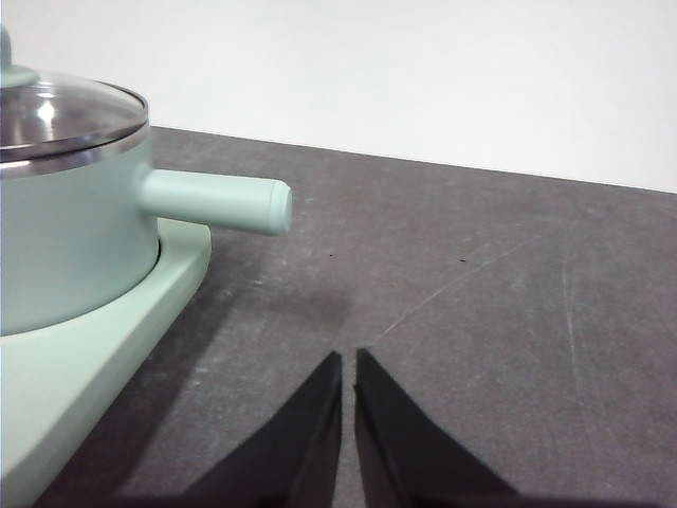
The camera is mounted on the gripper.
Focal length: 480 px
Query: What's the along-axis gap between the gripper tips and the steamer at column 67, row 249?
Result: Looks like 116 millimetres.
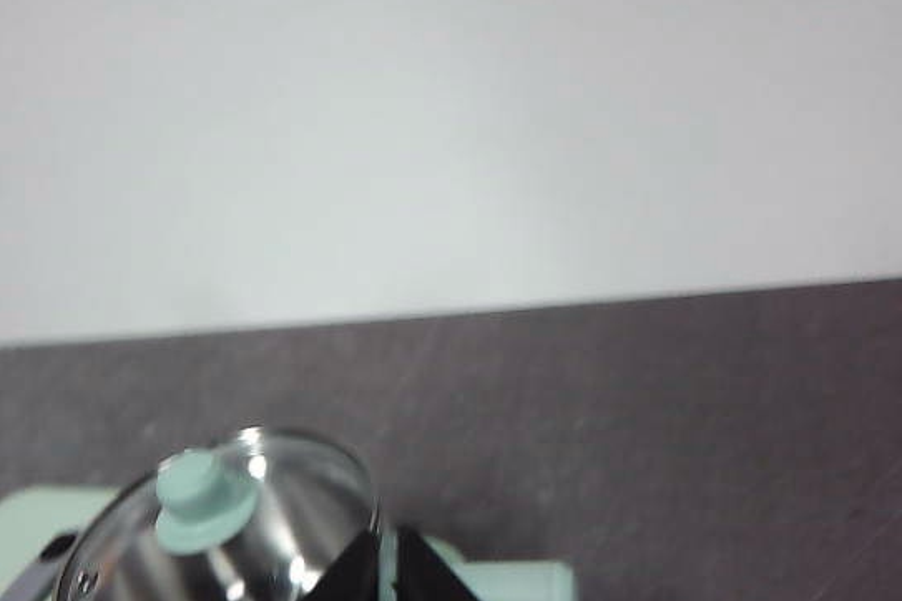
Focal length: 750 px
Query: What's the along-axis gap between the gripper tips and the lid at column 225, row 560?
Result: Looks like 177 millimetres.
